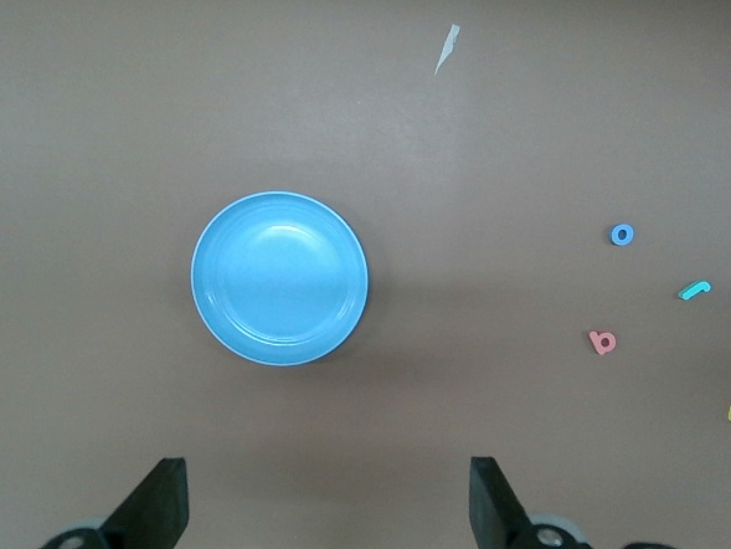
Pixel <446, 394> has a depth from the camera of 583mm.
The distance between the lens and pixel <78, 458> is 594mm.
Pixel <521, 114> sits 531mm from the camera.
The real-world distance between pixel <489, 391> and pixel <403, 258> is approximately 195mm.
The camera sees pixel <402, 165> at a depth of 539mm.
